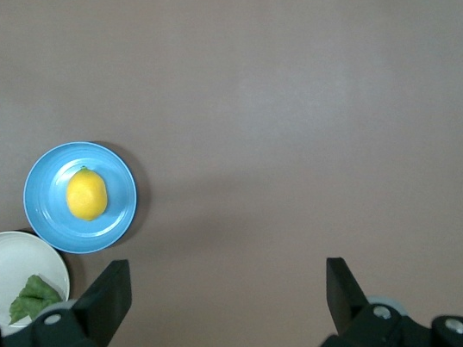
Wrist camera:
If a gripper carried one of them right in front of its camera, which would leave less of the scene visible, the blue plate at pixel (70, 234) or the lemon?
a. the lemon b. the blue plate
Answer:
b. the blue plate
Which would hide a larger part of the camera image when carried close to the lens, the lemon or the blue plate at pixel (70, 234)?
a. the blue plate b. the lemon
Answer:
a. the blue plate
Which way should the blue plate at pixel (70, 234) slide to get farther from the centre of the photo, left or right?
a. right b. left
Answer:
b. left
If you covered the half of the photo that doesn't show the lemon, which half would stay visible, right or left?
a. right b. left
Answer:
b. left
